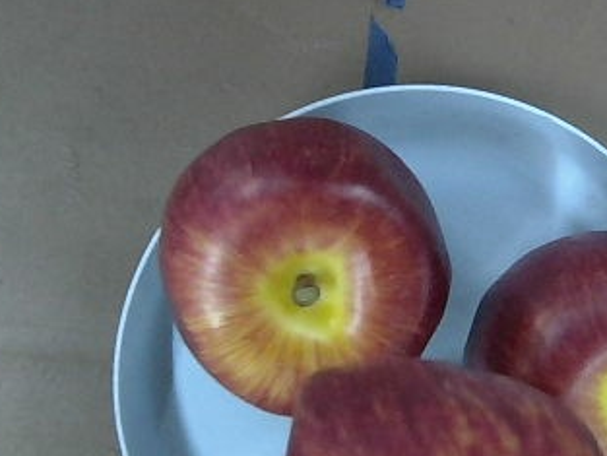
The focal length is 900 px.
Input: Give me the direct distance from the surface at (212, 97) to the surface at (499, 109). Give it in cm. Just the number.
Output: 9
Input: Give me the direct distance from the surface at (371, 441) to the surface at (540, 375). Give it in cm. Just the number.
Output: 11
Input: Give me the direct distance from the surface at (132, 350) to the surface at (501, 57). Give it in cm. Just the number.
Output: 15
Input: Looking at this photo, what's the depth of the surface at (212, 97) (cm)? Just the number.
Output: 28
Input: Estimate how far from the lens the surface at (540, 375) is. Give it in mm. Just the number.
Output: 224
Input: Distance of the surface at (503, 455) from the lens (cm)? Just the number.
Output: 12
